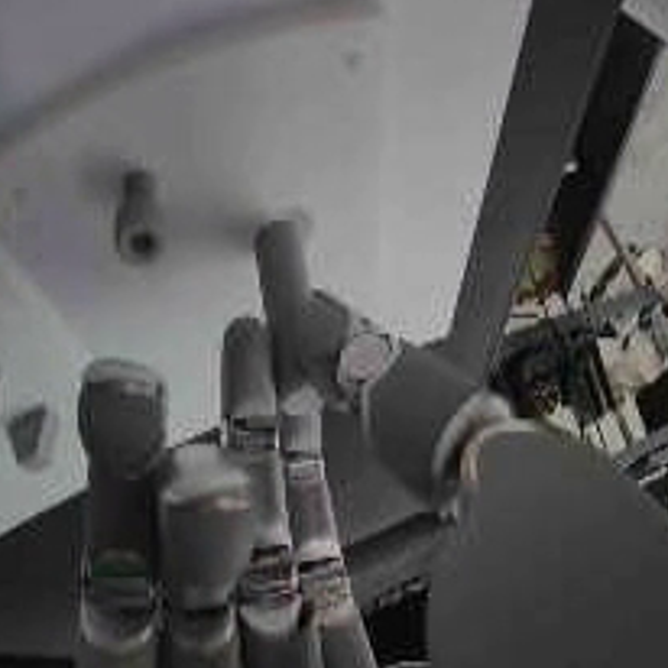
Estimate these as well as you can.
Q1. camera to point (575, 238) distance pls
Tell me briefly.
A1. Point (575, 238) lies at roughly 914 mm from the camera.

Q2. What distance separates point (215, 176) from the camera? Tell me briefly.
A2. The camera sees point (215, 176) at a depth of 131 mm.

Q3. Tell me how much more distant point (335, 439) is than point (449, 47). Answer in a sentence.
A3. The distance from the camera to point (335, 439) minus the distance to point (449, 47) comes out to 188 mm.

